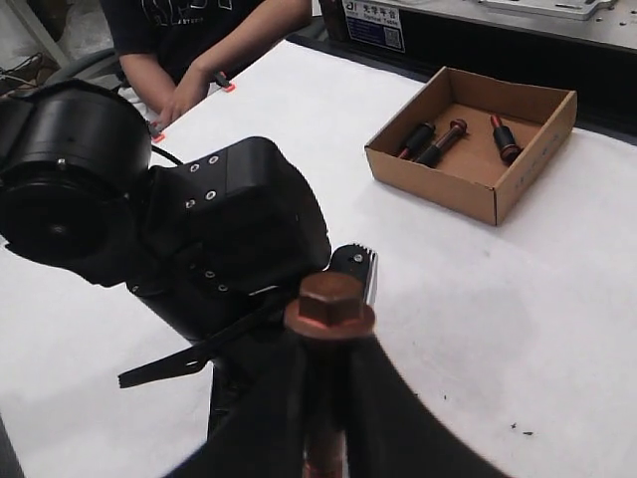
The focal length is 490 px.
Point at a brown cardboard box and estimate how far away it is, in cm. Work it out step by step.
Position in the image: (428, 181)
Endpoints: (403, 107), (547, 164)
Apparent size = sqrt((547 - 403)^2 + (164 - 107)^2) = 155 px
Actual size ≈ 15.2 cm
Distance = focal length * actual size / apparent size = 490 * 15.2 / 155 = 48.1 cm
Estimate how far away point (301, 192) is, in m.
0.247
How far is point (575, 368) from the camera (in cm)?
35.6
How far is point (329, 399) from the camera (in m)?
0.100
